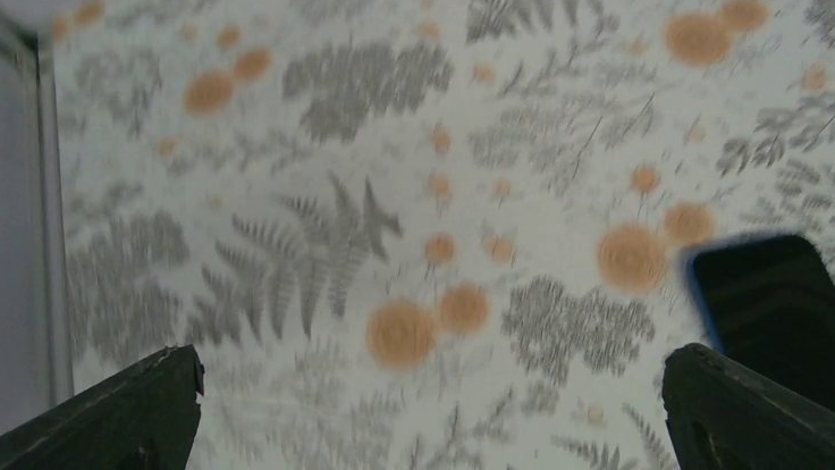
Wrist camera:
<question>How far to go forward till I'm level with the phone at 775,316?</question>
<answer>14 cm</answer>
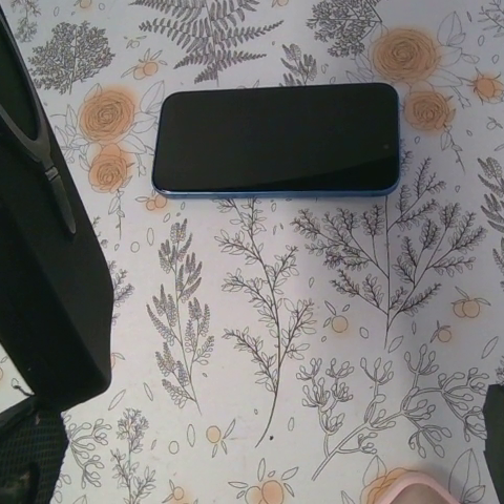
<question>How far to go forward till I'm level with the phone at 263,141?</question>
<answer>20 cm</answer>
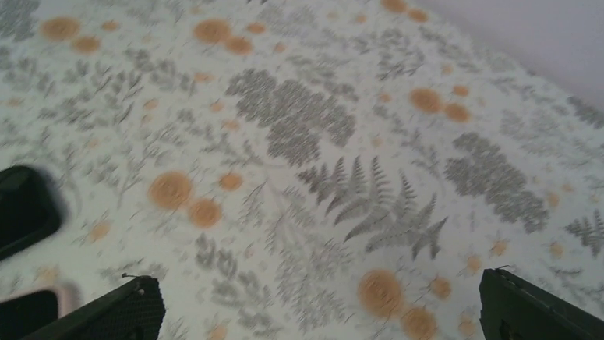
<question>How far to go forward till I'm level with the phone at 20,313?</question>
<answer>10 cm</answer>
